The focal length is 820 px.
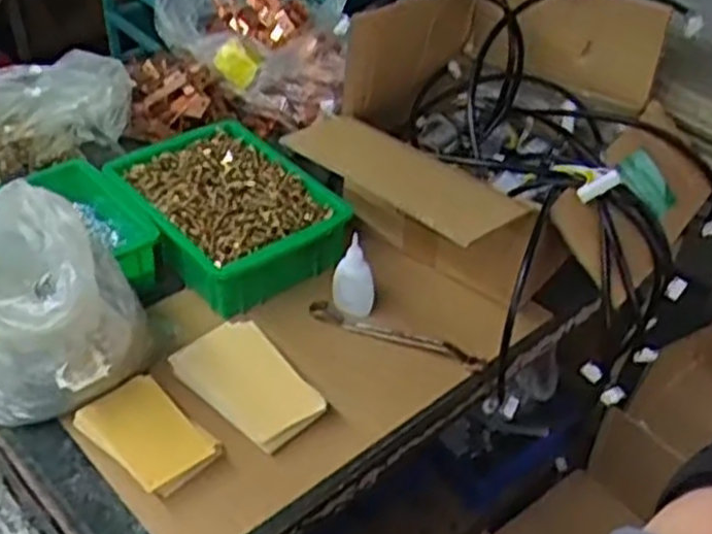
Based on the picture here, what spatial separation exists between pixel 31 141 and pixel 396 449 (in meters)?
0.586

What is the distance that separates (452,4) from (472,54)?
0.131 m

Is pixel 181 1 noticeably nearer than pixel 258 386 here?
No

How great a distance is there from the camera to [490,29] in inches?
38.41

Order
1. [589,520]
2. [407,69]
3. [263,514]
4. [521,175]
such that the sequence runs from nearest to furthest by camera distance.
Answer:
[263,514] → [521,175] → [407,69] → [589,520]

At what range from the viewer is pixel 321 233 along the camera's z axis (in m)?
0.868

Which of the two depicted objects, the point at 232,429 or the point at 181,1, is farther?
the point at 181,1

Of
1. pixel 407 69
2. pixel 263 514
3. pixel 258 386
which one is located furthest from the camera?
pixel 407 69

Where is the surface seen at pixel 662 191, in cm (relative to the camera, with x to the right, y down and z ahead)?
(32.7, -8.1, 87.9)

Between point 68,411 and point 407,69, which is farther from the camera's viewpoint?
point 407,69

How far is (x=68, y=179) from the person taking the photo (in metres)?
0.926

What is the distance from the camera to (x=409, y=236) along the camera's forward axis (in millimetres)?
932

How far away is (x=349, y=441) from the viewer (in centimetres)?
74.3

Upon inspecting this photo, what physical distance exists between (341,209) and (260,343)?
19.2 centimetres

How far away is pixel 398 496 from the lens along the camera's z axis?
114.7 centimetres

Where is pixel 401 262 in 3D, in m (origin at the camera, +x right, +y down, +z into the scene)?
(0.053, -0.005, 0.965)

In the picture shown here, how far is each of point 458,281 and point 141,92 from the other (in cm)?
50.7

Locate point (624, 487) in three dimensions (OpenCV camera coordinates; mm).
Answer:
(373, 305, 1132)

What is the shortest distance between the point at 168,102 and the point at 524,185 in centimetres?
48.7

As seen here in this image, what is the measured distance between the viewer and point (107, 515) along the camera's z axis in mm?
665

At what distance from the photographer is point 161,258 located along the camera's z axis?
34.50 inches

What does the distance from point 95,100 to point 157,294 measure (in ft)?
0.906

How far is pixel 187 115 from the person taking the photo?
1060mm
